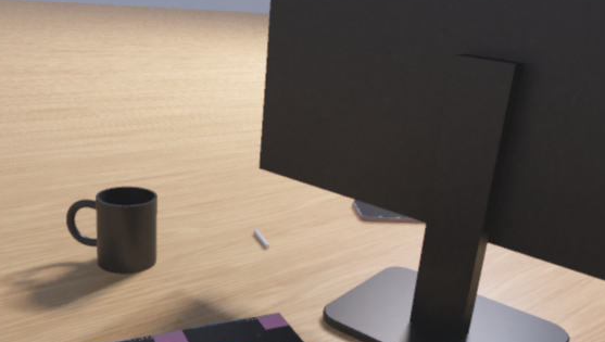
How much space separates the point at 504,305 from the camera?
2.180ft

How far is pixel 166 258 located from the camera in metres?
0.724

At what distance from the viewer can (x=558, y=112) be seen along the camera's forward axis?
0.515 meters

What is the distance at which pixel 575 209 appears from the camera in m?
0.520

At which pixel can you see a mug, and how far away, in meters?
(121, 228), 0.663 meters

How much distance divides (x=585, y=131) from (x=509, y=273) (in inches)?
12.41

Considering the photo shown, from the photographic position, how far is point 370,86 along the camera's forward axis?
0.622m

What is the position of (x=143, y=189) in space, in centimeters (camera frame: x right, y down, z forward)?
(-18.6, 2.2, 71.4)

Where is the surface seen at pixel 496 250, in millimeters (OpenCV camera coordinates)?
(273, 111, 840)

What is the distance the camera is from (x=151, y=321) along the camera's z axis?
0.590m

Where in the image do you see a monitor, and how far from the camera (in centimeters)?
(541, 125), 52.5 centimeters

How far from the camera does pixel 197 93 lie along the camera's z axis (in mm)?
1743

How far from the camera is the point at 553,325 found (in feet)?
2.074

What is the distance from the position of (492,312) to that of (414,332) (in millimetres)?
110
